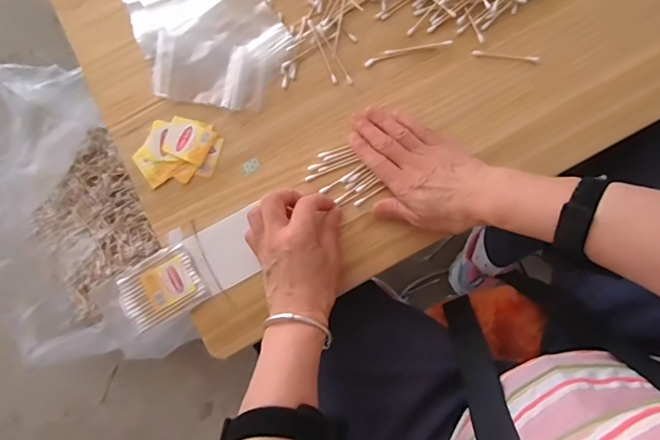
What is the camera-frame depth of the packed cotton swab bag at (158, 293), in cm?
45.7
